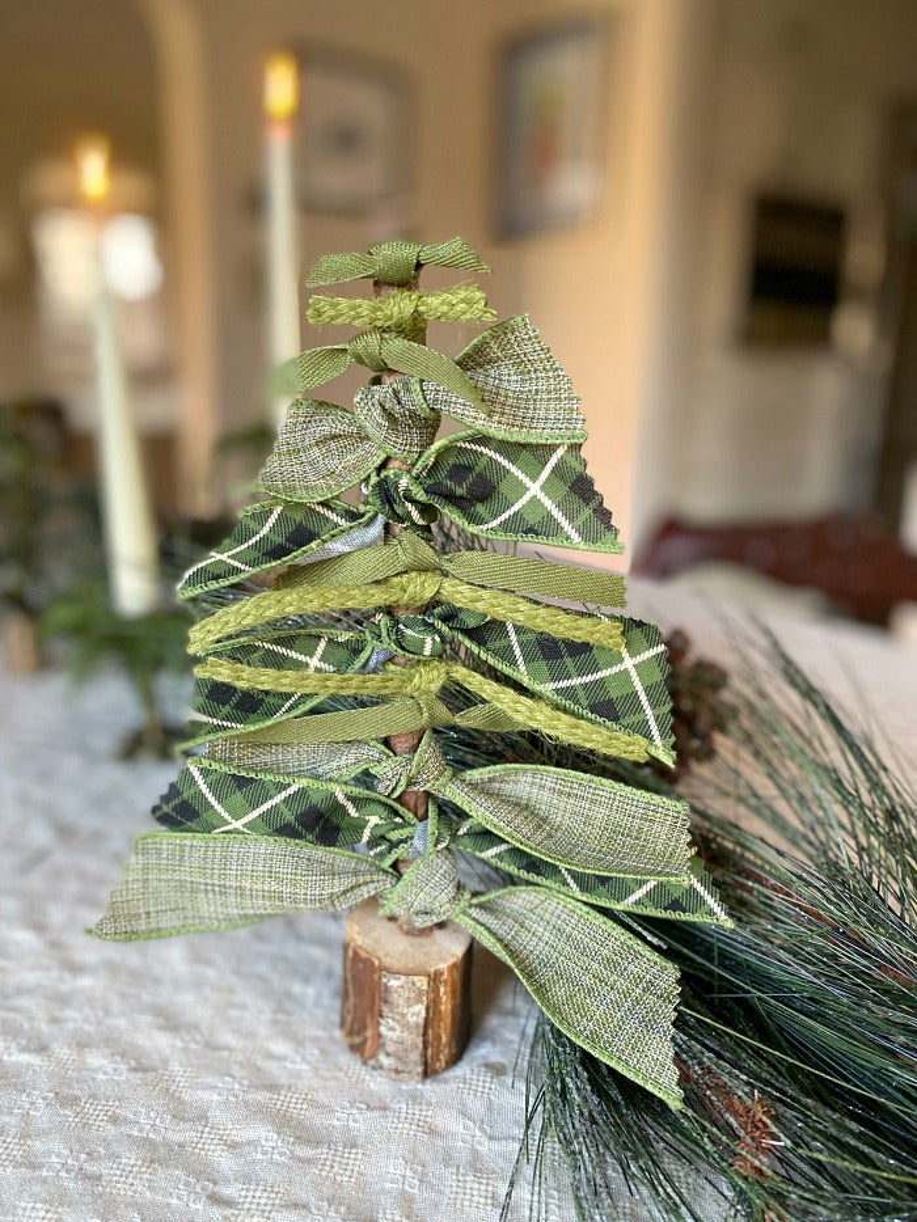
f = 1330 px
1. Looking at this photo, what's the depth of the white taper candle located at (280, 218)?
About 715 mm
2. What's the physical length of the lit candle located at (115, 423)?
About 266 mm
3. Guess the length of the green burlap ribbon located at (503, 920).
About 196 mm
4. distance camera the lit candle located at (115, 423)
About 737 mm
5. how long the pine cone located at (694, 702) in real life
About 53 mm
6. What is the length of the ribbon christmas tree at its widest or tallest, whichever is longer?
About 266 mm
